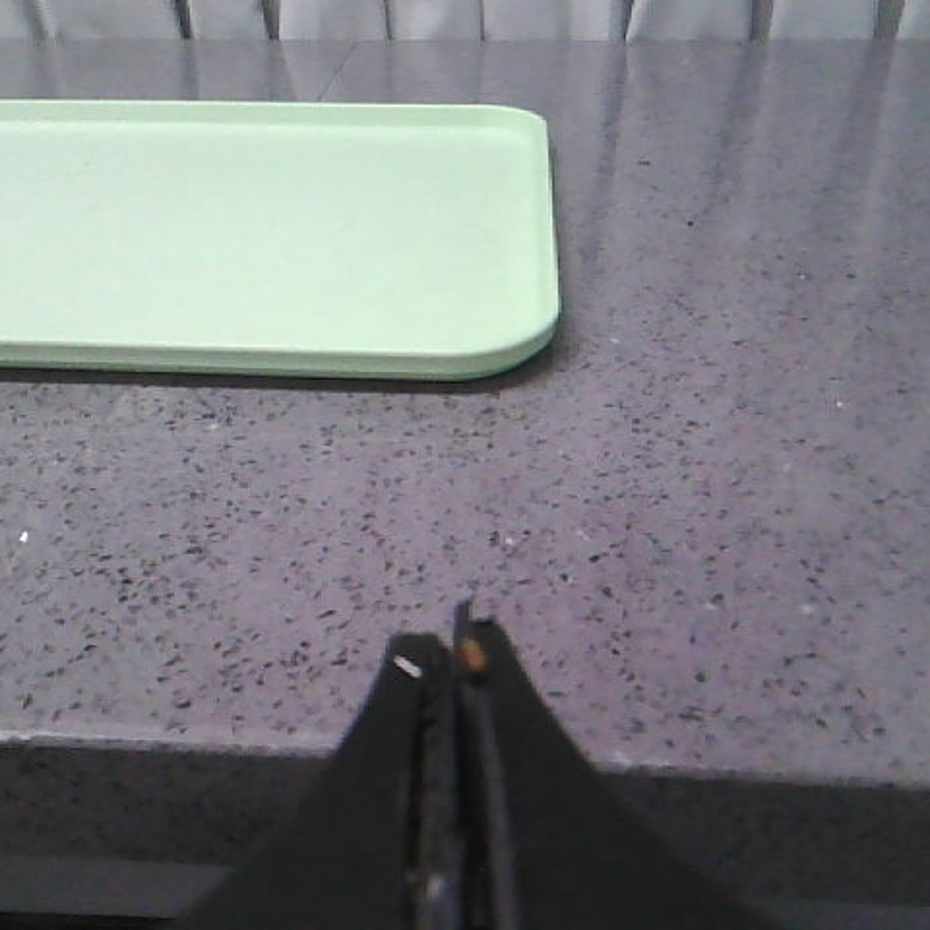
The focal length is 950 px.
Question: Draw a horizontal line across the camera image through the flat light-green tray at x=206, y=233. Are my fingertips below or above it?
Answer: Below

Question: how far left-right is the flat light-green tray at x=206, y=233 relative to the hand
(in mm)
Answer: Left by 94 mm

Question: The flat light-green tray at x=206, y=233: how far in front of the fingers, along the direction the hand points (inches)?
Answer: 11.1 in

